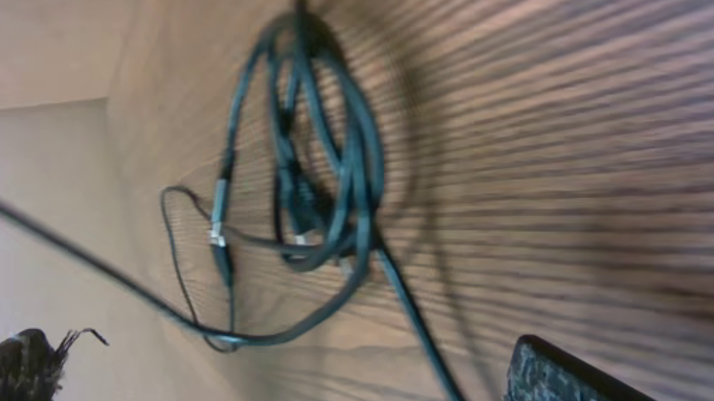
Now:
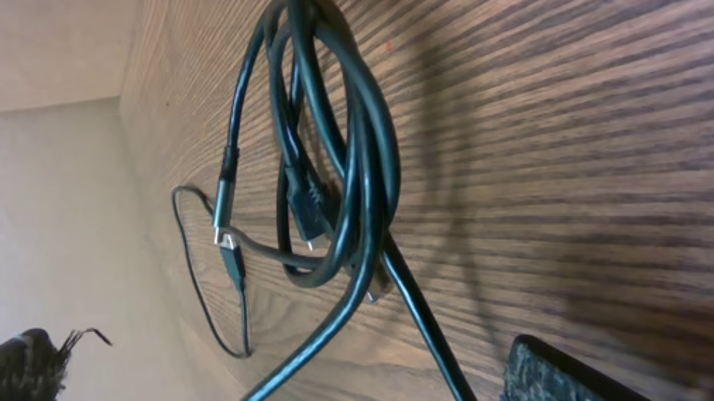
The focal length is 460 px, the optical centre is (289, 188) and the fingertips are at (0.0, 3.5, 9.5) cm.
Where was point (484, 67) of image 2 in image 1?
[454, 86]
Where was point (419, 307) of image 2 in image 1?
[406, 292]
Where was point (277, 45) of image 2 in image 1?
[276, 60]
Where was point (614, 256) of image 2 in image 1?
[552, 241]
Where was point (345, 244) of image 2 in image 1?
[336, 236]
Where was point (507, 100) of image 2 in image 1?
[471, 115]
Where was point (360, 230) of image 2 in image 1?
[350, 224]
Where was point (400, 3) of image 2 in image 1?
[385, 30]
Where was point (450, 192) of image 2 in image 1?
[425, 191]
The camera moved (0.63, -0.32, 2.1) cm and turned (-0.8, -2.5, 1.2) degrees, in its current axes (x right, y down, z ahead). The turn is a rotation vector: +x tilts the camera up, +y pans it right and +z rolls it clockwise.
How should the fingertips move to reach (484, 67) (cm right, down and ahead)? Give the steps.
In image 1: (454, 86)
Lens distortion: small
Without the rotation = (454, 86) rotated by (0.8, 2.5, -1.2) degrees = (475, 74)
Shift in x = 475 - 484 = -9 px, too small to triangulate
Depth ≈ 10.7 cm
Right of the camera = (x - centre x) * depth / focal length = (484 - 289) * 10.7 / 460 = 4.5 cm
Down from the camera = (y - centre y) * depth / focal length = (67 - 188) * 10.7 / 460 = -2.8 cm
From the fingertips = (right, down, depth) - fingertips = (4.5, -2.8, 10.7) - (0.0, 3.5, 9.5) = (4.5, -6.3, 1.2) cm
Is that point where the fingertips would close? no
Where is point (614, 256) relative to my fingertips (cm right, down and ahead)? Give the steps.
In image 1: (552, 241)
Lens distortion: small
Without the rotation = (552, 241) rotated by (0.8, 2.5, -1.2) degrees = (580, 230)
Shift in x = 580 - 614 = -34 px
Pixels from centre = 580 - 289 = 291 px
Depth = (focal length * move right - pixels from centre * move ahead) / shift = (460 * 0.63 - 291 * 2.1) / (-34) = (289.8 - 611.1) / (-34) = -321.3 / (-34) = 9.5 cm
Right of the camera = (x - centre x) * depth / focal length = (614 - 289) * 9.5 / 460 = 6.7 cm
Down from the camera = (y - centre y) * depth / focal length = (256 - 188) * 9.5 / 460 = 1.4 cm
From the fingertips = (right, down, depth) - fingertips = (6.7, 1.4, 9.5) - (0.0, 3.5, 9.5) = (6.7, -2.1, 0.0) cm
Is that point where the fingertips would close? no
